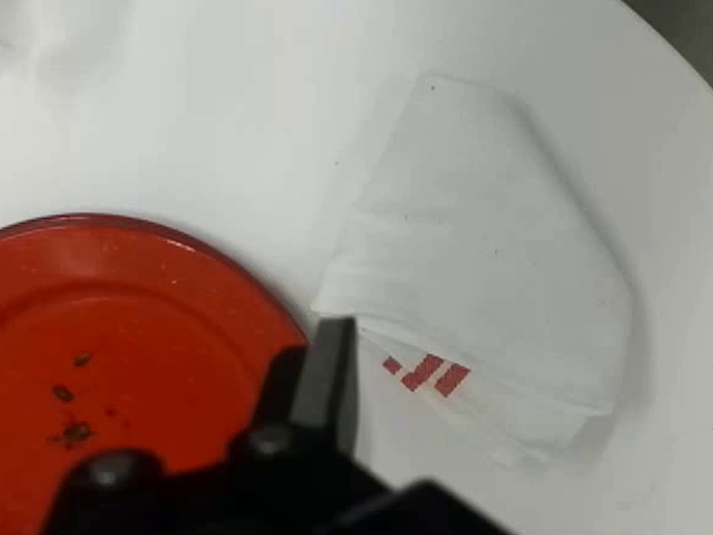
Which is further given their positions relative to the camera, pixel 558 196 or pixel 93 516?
pixel 558 196

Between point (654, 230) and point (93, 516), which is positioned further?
point (654, 230)

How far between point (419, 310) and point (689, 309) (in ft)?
0.518

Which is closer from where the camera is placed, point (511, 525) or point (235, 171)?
point (235, 171)

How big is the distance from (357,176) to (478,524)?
41.3cm

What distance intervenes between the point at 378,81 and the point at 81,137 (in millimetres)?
166

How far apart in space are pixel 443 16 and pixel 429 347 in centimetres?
18.8

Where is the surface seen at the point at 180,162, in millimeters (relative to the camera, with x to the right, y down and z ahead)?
(-97, -58, 502)

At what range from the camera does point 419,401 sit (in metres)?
0.531

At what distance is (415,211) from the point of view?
1.643 feet

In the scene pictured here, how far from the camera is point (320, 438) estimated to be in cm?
11.8

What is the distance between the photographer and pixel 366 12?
0.477 m

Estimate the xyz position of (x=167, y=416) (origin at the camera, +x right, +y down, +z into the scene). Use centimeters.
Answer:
(-10.8, 8.6, 52.5)

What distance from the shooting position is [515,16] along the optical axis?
0.473m

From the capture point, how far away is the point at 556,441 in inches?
20.91

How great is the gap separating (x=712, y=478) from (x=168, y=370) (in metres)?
0.333

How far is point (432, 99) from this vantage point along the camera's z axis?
1.588 ft

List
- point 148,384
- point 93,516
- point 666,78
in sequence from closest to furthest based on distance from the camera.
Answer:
point 93,516
point 666,78
point 148,384

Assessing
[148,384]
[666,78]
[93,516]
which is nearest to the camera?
[93,516]

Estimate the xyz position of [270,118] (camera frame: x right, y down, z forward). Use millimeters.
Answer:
(-47, -83, 493)

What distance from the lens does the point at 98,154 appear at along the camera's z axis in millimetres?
504

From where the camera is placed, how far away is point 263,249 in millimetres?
513

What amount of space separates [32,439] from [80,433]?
28mm
